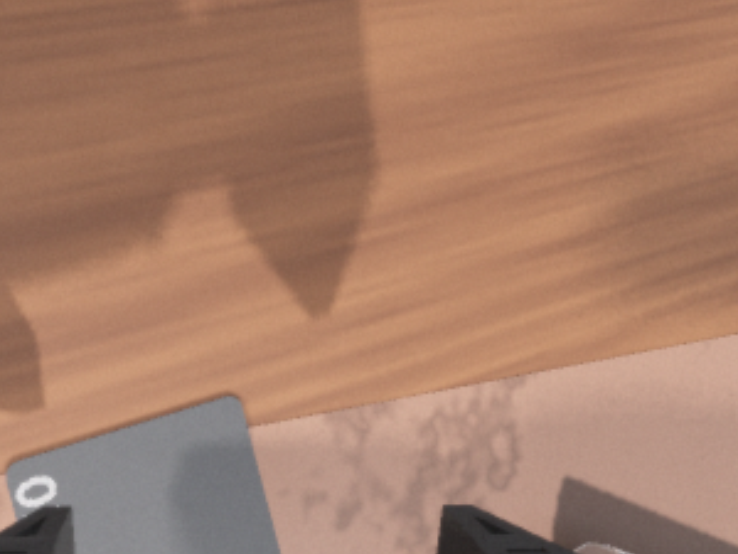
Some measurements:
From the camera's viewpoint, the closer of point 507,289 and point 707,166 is point 507,289.
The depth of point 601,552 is 0.175 m.
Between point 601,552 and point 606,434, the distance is 0.034 m.
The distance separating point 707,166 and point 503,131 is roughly 0.077 m.
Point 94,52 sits 0.134 m from the camera.
